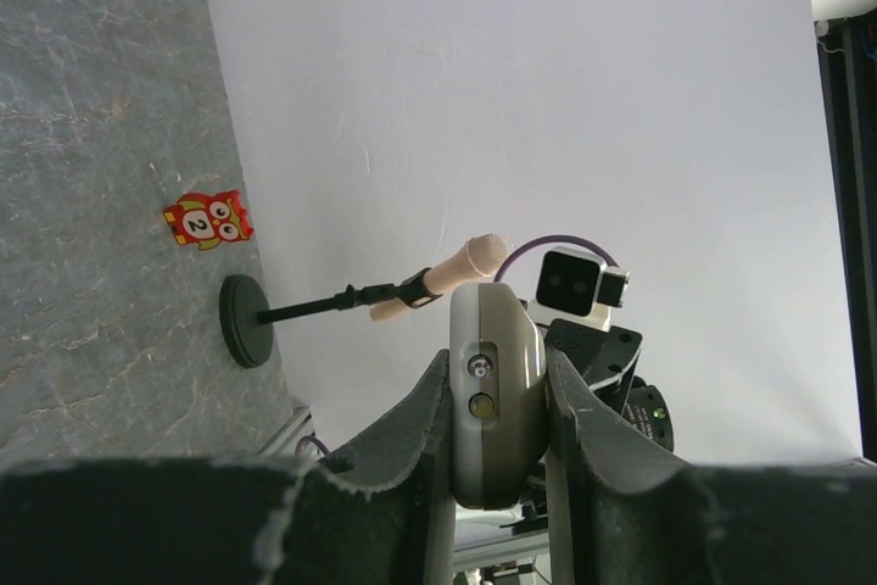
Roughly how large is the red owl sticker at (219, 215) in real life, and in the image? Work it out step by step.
True size ≈ 7.1 cm
Edge pixels: (172, 227), (245, 209)
Size in pixels = √((245 − 172)² + (227 − 209)²) = 75 px
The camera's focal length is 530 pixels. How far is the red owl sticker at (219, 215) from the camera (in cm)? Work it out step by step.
Distance = focal length × true size ÷ size in pixels = 530 × 7.1 ÷ 75 = 50.2 cm
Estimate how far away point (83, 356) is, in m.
0.367
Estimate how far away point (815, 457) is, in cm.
92.9
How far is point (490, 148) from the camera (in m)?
0.823
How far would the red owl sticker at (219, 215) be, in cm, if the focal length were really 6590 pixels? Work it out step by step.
Distance = focal length × true size ÷ size in pixels = 6590 × 7.1 ÷ 75 = 623.9 cm
